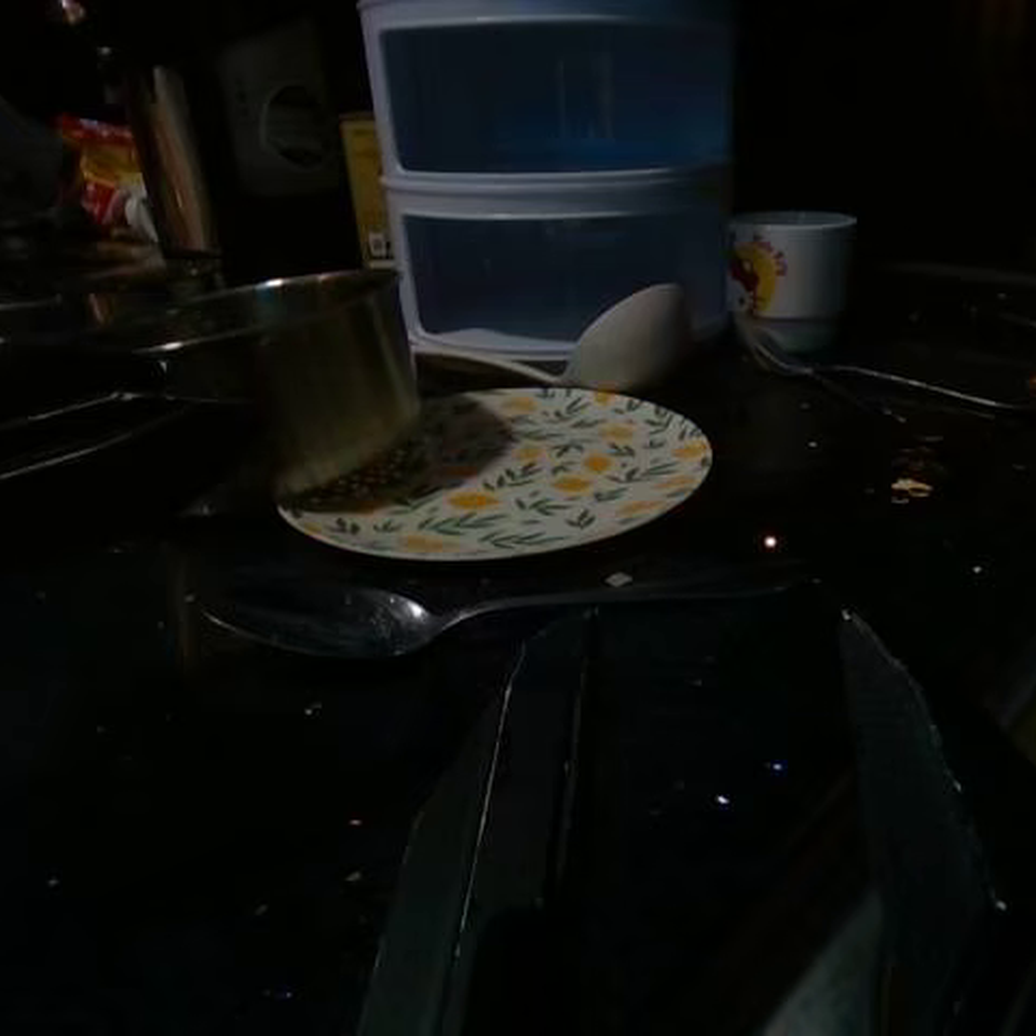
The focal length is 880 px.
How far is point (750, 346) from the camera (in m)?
0.557
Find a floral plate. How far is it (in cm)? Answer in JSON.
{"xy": [532, 469], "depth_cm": 39.3}
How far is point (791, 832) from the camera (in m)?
0.202
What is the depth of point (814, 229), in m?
0.529
